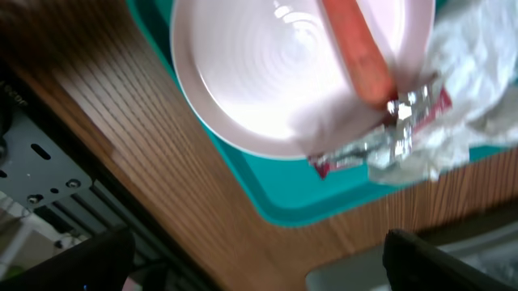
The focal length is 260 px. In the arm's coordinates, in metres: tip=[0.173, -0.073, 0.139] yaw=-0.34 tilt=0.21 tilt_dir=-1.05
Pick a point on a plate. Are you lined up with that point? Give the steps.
Plate: at (261, 72)
Going straight down, the gripper lands at: (231, 90)
Error right in the image: about 0.025 m
Error up in the image: about 0.013 m
Image right, in the arm's axes = (cos(yaw), sin(yaw)) = (cos(-0.34), sin(-0.34)) = (0.943, -0.333)
Image up, in the arm's axes = (-sin(yaw), cos(yaw)) = (0.333, 0.943)
Move = error right * image right + error up * image up = 0.025 * (0.943, -0.333) + 0.013 * (0.333, 0.943) = (0.028, 0.004) m
Goal = tip + move = (0.173, -0.073) + (0.028, 0.004) = (0.201, -0.069) m
Distance to move = sqrt(0.028^2 + 0.004^2) = 0.028 m
Lined up (within 0.02 m)? 0.028 >= 0.02, so no
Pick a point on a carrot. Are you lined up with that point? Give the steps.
Carrot: at (373, 81)
Going straight down, the gripper lands at: (231, 90)
Error right in the image: about 0.102 m
Error up in the image: about 0.014 m
Image right, in the arm's axes = (cos(yaw), sin(yaw)) = (cos(-0.34), sin(-0.34)) = (0.943, -0.333)
Image up, in the arm's axes = (-sin(yaw), cos(yaw)) = (0.333, 0.943)
Move = error right * image right + error up * image up = 0.102 * (0.943, -0.333) + 0.014 * (0.333, 0.943) = (0.101, -0.021) m
Goal = tip + move = (0.173, -0.073) + (0.101, -0.021) = (0.274, -0.094) m
Distance to move = sqrt(0.101^2 + (-0.021)^2) = 0.103 m
Lined up (within 0.02 m)? 0.103 >= 0.02, so no
